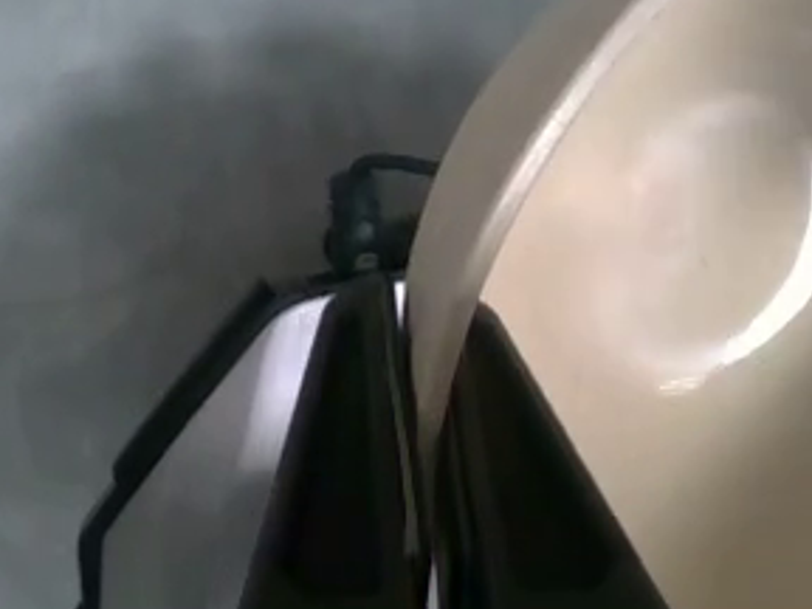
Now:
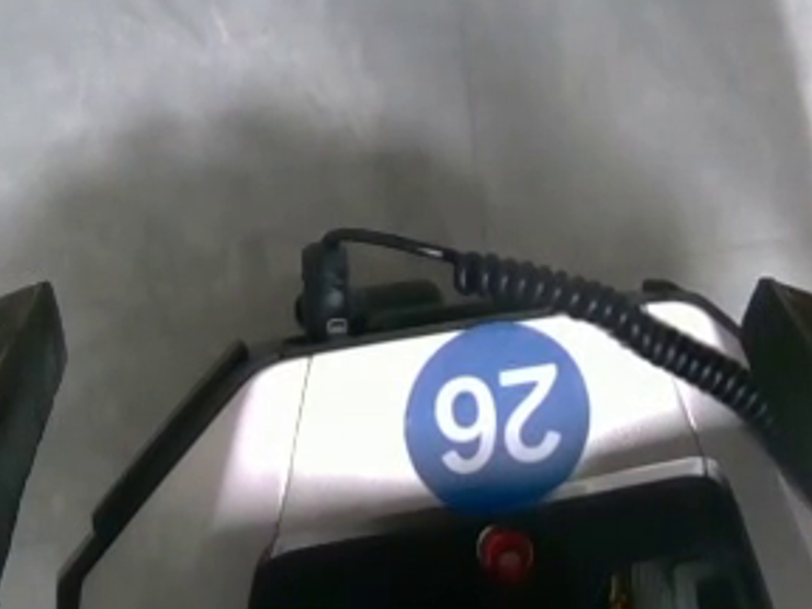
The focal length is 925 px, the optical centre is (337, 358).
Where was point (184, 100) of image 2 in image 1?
[204, 21]
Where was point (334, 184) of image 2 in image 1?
[366, 109]
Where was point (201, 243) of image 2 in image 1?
[227, 176]
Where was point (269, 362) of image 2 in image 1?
[294, 300]
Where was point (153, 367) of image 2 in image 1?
[181, 308]
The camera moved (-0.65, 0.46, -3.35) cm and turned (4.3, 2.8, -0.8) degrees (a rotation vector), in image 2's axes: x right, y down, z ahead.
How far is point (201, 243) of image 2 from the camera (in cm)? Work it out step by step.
In image 1: (227, 176)
Lens distortion: small
With the camera's turn undone = (227, 176) rotated by (-4.3, -2.8, 0.8) degrees = (184, 244)
Parallax in x = 184 - 201 = -17 px
Pixels from centre = 184 - 337 = -153 px
Depth = (focal length × move right - pixels from centre × move ahead) / parallax = (925 × (-0.65) - (-153) × (-3.35)) / (-17) = (-601.25 - 512.55) / (-17) = -1113.8 / (-17) = 65.5 cm
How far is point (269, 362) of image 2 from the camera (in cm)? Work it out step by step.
In image 1: (294, 300)
Lens distortion: small
With the camera's turn undone = (294, 300) rotated by (-4.3, -2.8, 0.8) degrees = (249, 369)
Parallax in x = 249 - 269 = -20 px
Pixels from centre = 249 - 337 = -88 px
Depth = (focal length × move right - pixels from centre × move ahead) / parallax = (925 × (-0.65) - (-88) × (-3.35)) / (-20) = (-601.25 - 294.8) / (-20) = -896.05 / (-20) = 44.8 cm
